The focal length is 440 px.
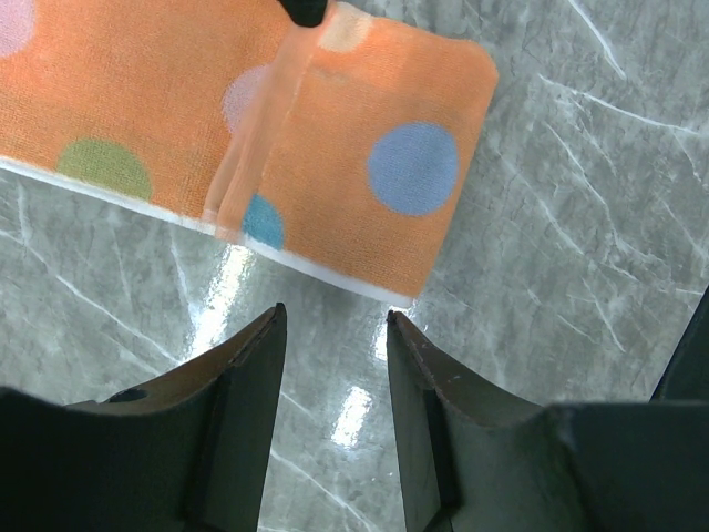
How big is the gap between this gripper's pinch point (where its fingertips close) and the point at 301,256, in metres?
0.069

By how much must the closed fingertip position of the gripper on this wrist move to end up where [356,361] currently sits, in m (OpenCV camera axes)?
(0.008, 0.034, 0.090)

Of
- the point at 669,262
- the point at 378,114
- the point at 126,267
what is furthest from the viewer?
the point at 669,262

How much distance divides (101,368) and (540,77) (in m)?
0.280

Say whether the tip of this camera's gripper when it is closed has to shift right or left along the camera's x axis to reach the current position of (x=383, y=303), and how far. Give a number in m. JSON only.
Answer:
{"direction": "right", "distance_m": 0.023}

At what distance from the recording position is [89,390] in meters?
0.229

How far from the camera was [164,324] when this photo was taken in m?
0.228

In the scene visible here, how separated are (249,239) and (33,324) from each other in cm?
12.4

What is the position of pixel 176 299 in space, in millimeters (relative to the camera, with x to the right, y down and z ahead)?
(-93, 16, 227)

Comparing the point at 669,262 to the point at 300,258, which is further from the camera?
the point at 669,262

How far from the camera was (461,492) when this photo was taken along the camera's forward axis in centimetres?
6.0

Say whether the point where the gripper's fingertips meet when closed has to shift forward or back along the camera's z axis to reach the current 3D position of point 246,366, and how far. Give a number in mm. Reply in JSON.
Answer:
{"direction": "back", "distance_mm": 52}

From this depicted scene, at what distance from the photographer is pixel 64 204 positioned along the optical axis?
0.711ft

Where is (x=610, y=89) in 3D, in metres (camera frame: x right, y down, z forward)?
(0.141, -0.098, 0.234)

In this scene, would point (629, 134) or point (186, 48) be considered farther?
point (629, 134)

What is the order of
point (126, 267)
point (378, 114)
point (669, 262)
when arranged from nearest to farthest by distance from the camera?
1. point (378, 114)
2. point (126, 267)
3. point (669, 262)

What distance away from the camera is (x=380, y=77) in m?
0.200

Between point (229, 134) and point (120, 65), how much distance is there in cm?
6.1

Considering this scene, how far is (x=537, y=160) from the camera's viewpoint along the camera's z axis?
23.5 cm

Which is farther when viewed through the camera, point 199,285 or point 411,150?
point 199,285

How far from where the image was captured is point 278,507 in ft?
0.808

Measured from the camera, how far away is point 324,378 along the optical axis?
0.239 metres

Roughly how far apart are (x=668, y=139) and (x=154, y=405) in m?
0.286

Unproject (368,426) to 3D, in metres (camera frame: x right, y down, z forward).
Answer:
(0.009, 0.089, 0.245)

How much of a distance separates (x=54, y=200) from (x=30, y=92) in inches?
1.99

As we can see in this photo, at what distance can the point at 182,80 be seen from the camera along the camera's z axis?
0.675ft

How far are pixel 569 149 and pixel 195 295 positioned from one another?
217 mm
